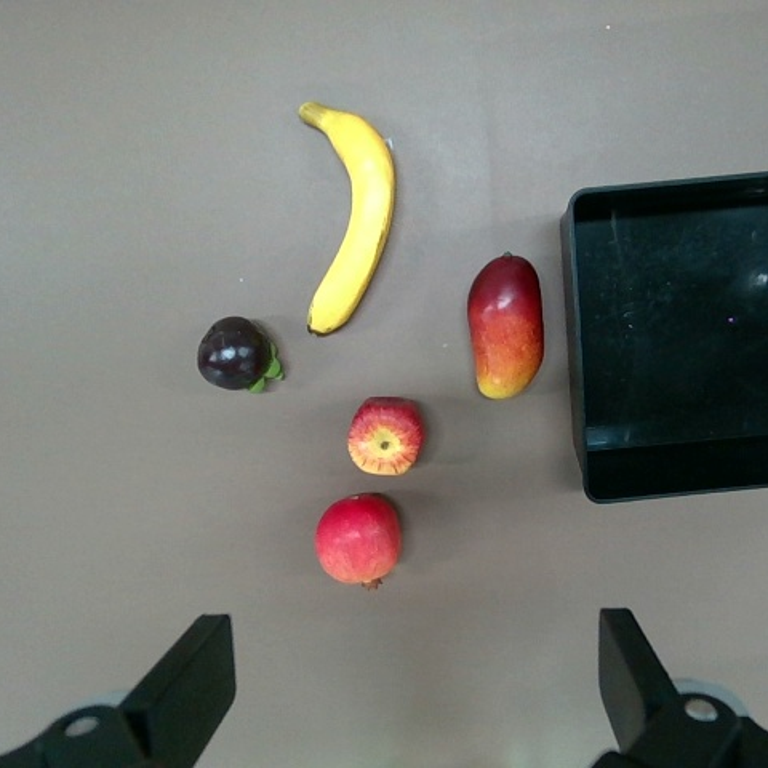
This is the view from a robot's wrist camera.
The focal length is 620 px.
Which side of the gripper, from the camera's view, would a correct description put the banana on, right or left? Left
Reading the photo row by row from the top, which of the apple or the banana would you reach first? The banana
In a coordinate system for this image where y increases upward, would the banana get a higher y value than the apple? Yes
